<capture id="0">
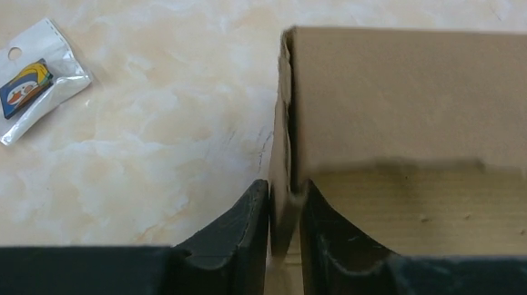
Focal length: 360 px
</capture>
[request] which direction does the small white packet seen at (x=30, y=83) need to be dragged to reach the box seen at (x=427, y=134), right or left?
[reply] right
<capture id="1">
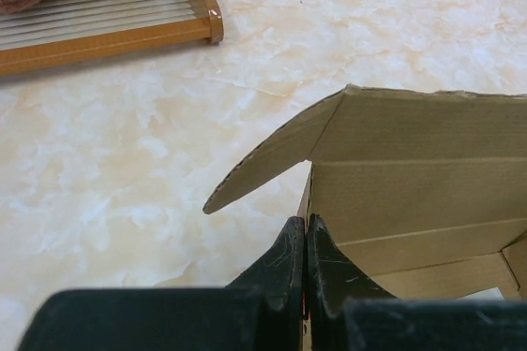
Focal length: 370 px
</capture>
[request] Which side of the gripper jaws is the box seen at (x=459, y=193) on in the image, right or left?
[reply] right
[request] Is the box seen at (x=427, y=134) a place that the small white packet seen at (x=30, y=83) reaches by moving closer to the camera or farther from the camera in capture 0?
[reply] closer
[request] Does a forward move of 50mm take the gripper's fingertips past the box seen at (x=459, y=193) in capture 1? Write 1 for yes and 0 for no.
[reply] 1
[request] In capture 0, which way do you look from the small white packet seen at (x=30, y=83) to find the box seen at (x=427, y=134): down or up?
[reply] down
